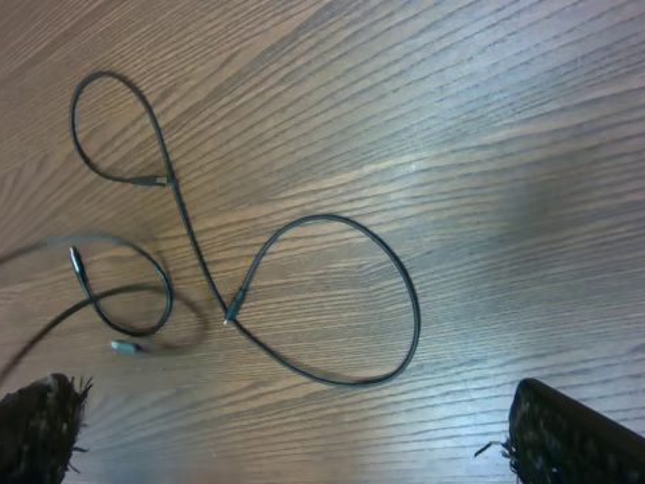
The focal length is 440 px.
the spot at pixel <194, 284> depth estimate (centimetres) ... 41.8
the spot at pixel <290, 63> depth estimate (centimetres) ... 33.1
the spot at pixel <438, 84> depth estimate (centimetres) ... 29.8
